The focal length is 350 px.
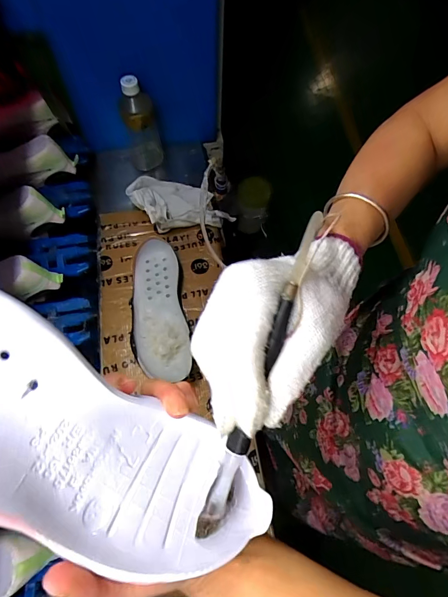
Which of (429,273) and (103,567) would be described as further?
(429,273)

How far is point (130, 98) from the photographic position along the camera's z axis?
59.5cm

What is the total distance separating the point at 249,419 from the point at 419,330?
0.14 meters

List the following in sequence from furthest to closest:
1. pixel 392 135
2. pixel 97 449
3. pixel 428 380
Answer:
pixel 392 135, pixel 428 380, pixel 97 449

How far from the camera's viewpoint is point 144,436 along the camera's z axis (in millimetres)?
215

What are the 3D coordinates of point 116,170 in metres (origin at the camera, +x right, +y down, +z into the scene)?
(-0.231, -0.275, 0.752)

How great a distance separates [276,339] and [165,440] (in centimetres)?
9.6

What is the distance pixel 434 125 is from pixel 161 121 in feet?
1.69

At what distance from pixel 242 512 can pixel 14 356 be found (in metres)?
0.18

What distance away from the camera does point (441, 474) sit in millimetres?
289

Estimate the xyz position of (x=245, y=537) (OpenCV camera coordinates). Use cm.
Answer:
(1.4, 15.3, 22.4)

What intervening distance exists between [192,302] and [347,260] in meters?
0.40

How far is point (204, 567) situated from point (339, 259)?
0.21 metres

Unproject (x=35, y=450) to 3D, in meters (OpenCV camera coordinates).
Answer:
(-0.090, 0.072, 0.167)

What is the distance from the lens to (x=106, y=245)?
2.165 ft

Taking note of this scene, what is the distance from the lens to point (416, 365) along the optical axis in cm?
25.8

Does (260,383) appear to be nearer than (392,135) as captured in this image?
Yes

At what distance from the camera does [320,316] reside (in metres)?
0.22

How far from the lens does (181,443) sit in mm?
231

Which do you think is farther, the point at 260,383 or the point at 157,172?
the point at 157,172

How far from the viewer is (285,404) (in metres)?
0.21

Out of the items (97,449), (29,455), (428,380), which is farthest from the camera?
(428,380)

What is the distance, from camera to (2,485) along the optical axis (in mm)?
154
